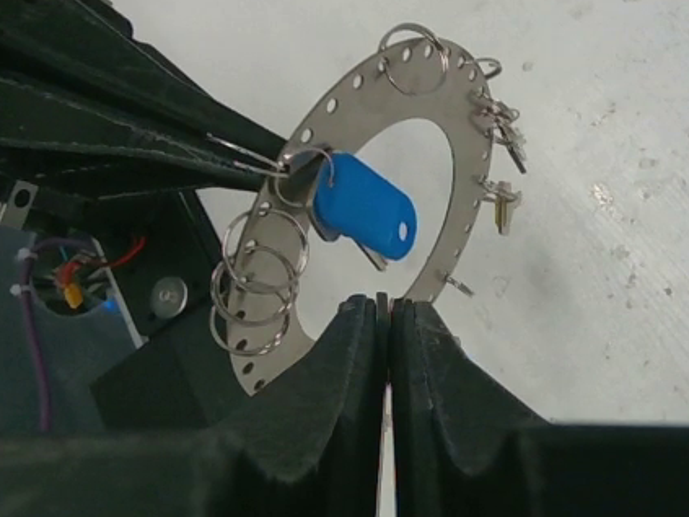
Please report the distance between the lens and the blue-tagged key. Use centimeters. Just the number.
Answer:
20.8
Tell me how wide the blue-tagged key is. Use centimeters. Just the number.
Answer:
2.0
What is the distance between the blue-tagged key at (362, 207) and the perforated silver metal disc at (365, 105), measured point to point? Use centimeters. Just the number.
Answer:
3.0
what depth is the perforated silver metal disc at
Use centimeters. Just the number.
Answer:
20.6
